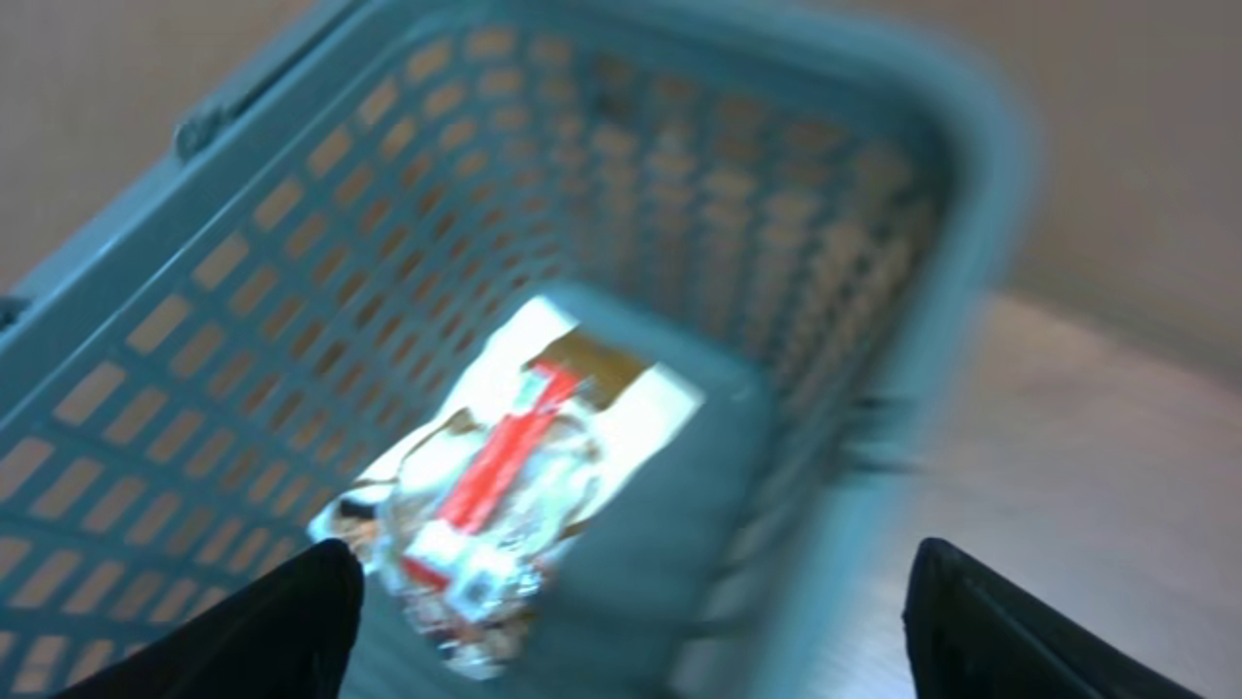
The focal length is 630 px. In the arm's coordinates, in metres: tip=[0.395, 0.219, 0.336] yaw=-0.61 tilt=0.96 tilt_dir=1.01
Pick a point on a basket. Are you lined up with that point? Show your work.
Basket: pixel (730, 171)
Spot straight below the gripper: (658, 665)
Gap right in the picture ~ 0.045 m
Gap up in the picture ~ 0.215 m
Picture right, in the arm's axes = (cos(yaw), sin(yaw)) = (cos(-0.61), sin(-0.61)) = (0.820, -0.573)
Picture up, in the arm's axes = (-sin(yaw), cos(yaw)) = (0.573, 0.820)
Move = gap right * picture right + gap up * picture up = 0.045 * (0.820, -0.573) + 0.215 * (0.573, 0.820) = (0.160, 0.151) m
New position = tip + move = (0.395, 0.219) + (0.160, 0.151) = (0.555, 0.370) m
Distance to move = sqrt(0.160**2 + 0.151**2) = 0.220 m
Lined up (within 0.02 m)? 0.220 >= 0.02, so no
